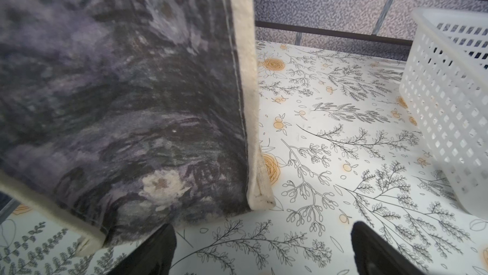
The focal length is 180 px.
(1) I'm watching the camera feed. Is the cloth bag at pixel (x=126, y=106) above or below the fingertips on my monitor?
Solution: above
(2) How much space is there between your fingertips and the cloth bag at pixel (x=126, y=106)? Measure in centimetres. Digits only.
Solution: 10.6
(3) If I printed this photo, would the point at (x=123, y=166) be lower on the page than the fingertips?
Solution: no
